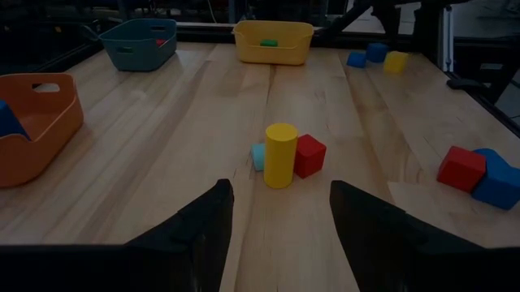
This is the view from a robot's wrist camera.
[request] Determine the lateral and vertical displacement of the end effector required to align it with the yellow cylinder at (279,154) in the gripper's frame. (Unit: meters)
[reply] 0.005 meters right, then 0.029 meters down
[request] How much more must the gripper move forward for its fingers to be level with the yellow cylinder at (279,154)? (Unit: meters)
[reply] 0.122 meters
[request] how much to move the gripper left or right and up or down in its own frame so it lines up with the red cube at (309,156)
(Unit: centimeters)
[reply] 3.6 centimeters right, then 3.8 centimeters down
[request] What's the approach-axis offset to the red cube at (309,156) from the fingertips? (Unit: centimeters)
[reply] 14.1 centimeters
